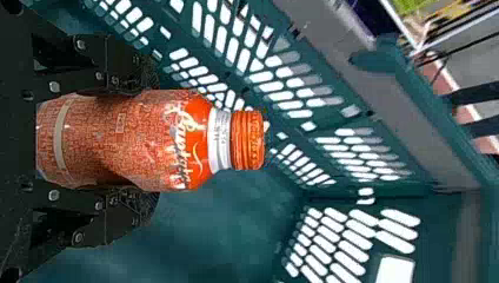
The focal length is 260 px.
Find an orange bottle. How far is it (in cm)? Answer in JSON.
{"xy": [159, 140], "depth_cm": 13.4}
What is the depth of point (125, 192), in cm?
14.0
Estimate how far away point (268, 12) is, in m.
0.179
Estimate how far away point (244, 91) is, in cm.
27.4
